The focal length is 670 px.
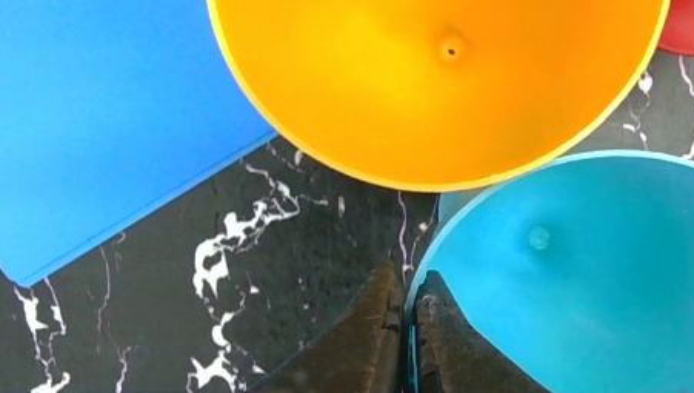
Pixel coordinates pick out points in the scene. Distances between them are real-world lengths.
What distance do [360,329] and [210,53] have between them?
0.212m

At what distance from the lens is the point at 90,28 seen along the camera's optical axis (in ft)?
0.973

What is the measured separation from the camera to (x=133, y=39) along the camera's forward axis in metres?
0.295

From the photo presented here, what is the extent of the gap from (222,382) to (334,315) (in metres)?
0.064

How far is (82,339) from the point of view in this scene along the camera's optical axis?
1.077 ft

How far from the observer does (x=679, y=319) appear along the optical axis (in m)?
0.153

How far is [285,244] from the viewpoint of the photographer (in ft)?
0.996

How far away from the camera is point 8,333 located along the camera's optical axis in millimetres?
334

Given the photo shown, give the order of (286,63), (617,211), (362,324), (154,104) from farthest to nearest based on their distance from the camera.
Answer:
(154,104) → (617,211) → (286,63) → (362,324)

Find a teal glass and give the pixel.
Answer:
(640,275)

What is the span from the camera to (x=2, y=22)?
30.1cm

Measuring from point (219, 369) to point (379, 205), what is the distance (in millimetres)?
109

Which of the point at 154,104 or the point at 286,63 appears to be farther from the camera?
the point at 154,104

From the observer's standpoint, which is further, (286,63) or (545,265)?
(545,265)

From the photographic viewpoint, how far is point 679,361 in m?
0.150

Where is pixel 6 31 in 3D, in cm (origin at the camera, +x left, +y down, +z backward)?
(14.5, -7.1, -30.2)

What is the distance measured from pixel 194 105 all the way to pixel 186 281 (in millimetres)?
80

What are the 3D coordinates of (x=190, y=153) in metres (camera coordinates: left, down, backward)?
(0.068, -0.019, -0.302)
